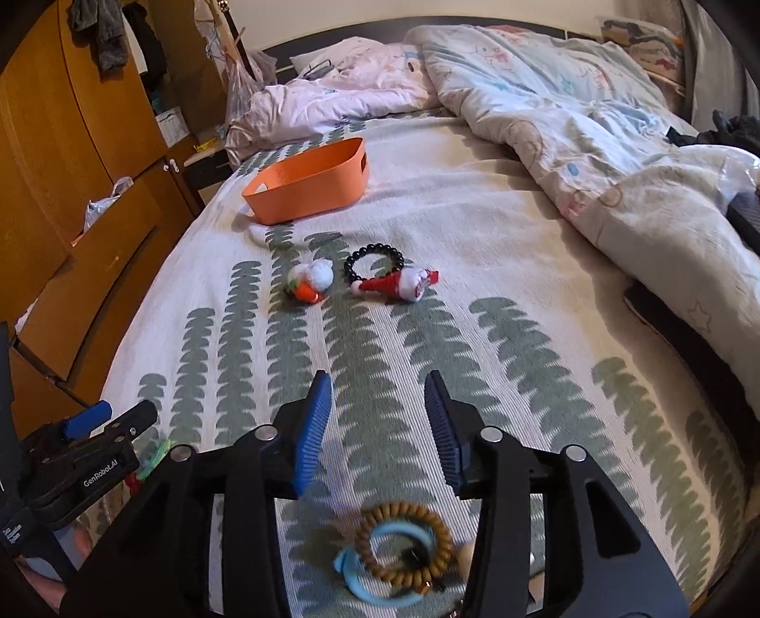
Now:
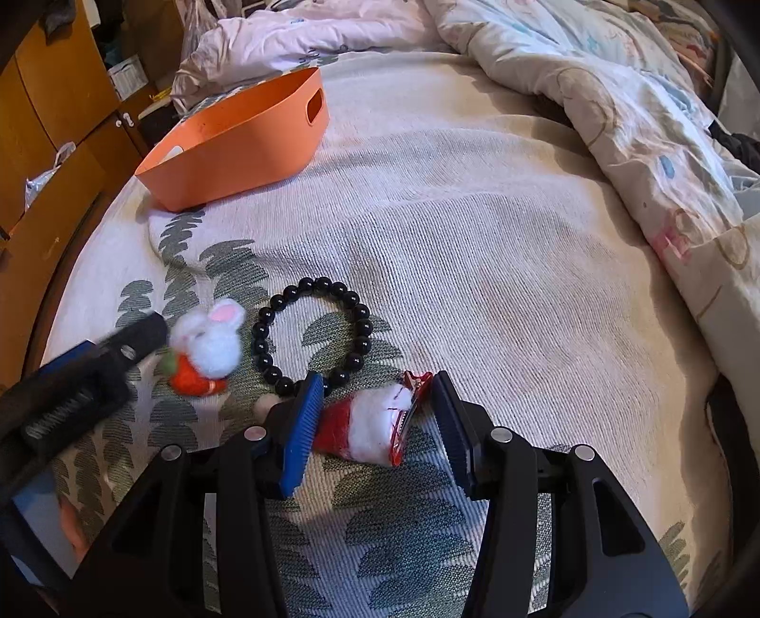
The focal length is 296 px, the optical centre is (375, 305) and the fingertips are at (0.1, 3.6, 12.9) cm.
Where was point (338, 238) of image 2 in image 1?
[385, 226]
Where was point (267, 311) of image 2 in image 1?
[352, 258]
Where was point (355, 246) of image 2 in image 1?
[394, 229]
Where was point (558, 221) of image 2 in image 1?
[500, 212]
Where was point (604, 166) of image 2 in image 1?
[536, 180]
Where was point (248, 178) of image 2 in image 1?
[324, 204]
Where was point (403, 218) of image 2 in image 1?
[417, 216]
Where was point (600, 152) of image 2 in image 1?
[533, 172]
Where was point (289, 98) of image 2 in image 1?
[353, 158]
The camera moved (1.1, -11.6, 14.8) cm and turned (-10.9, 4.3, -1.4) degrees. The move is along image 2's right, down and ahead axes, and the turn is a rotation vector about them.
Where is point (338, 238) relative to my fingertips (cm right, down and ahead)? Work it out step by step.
Match in image 1: (385, 226)
Lens distortion: small
Without the rotation = (385, 226) rotated by (10.9, -4.3, 1.4) degrees = (365, 162)
Disparity in y = 162 - 238 = -76 px
Pixels from centre = 162 - 305 = -143 px
Depth = (focal length * move down - pixels from centre * move ahead) / disparity = (296 * (-11.6) - (-143) * 14.8) / (-76) = (-3433.6 - (-2116.4)) / (-76) = -1317.2 / (-76) = 17.3 cm
Right of the camera = (x - centre x) * depth / focal length = (338 - 375) * 17.3 / 296 = -2.2 cm
Down from the camera = (y - centre y) * depth / focal length = (238 - 305) * 17.3 / 296 = -3.9 cm
Offset = (right, down, depth) - fingertips = (-2.2, -3.9, 17.3) - (0.1, 3.6, 12.9) = (-2.3, -7.5, 4.4) cm
Between the fingers? no
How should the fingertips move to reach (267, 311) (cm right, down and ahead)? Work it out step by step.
Match in image 1: (352, 258)
Lens distortion: small
Without the rotation = (352, 258) rotated by (10.9, -4.3, 1.4) degrees = (330, 196)
Disparity in y = 196 - 311 = -115 px
Pixels from centre = 196 - 305 = -109 px
Depth = (focal length * move down - pixels from centre * move ahead) / disparity = (296 * (-11.6) - (-109) * 14.8) / (-115) = (-3433.6 - (-1613.2)) / (-115) = -1820.4 / (-115) = 15.8 cm
Right of the camera: about -6.1 cm
Down from the camera: about 0.3 cm
Offset = (right, down, depth) - fingertips = (-6.1, 0.3, 15.8) - (0.1, 3.6, 12.9) = (-6.2, -3.3, 2.9) cm
Between the fingers? no
